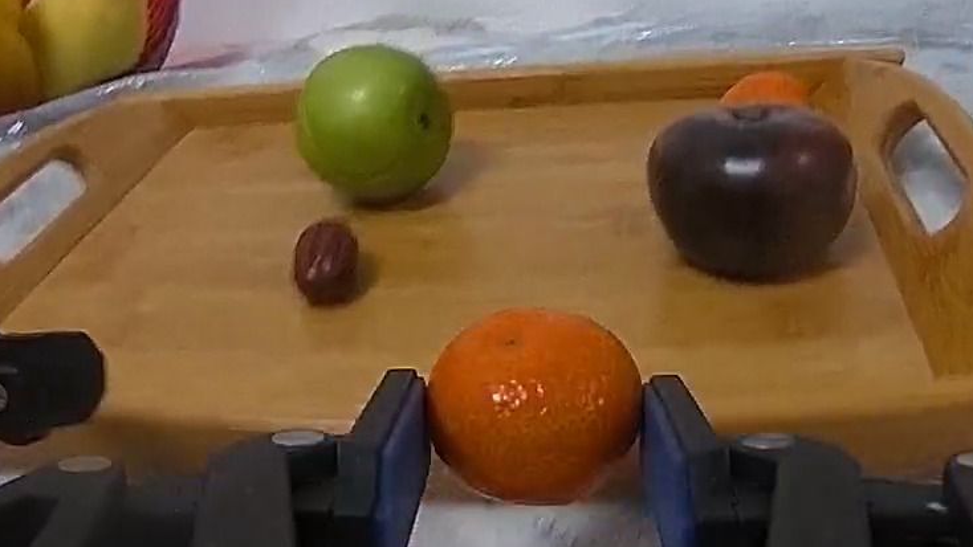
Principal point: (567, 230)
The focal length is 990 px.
Input: Taking the camera as the origin, where is the green apple? Express it as x, y, z in inches along x forward, y left, z up.
Output: 13.7, 2.3, 0.6
